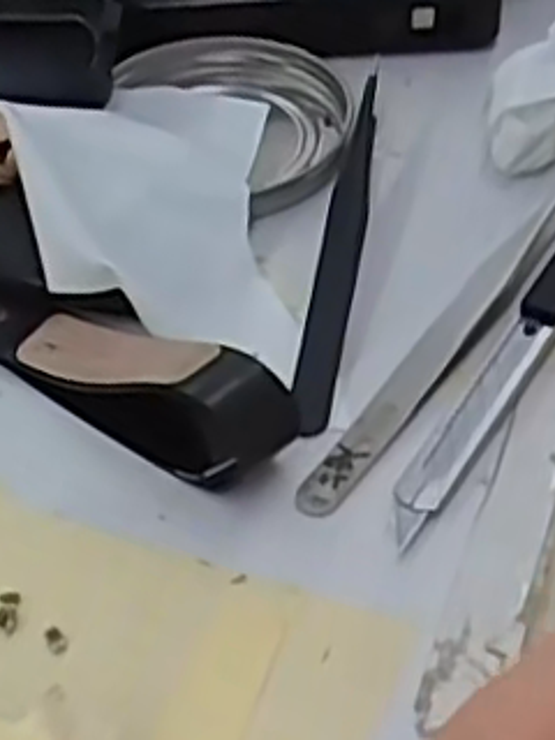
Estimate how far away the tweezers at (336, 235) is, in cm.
34.4
